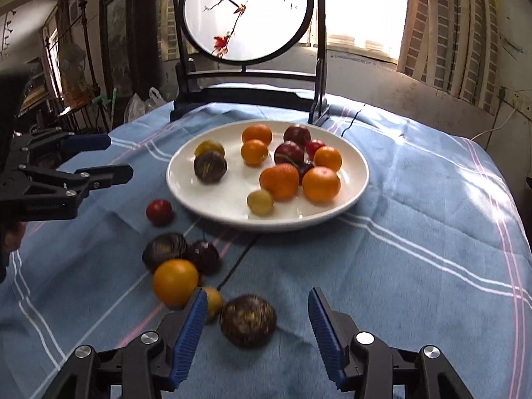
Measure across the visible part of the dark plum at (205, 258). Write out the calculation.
Real size ≈ 3.4 cm
Edge pixels: (192, 244), (218, 271)
Size in pixels = √((218 − 192)² + (271 − 244)²) = 37 px
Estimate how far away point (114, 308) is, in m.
0.183
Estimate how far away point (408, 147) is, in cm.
38.3
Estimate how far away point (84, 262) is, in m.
0.216
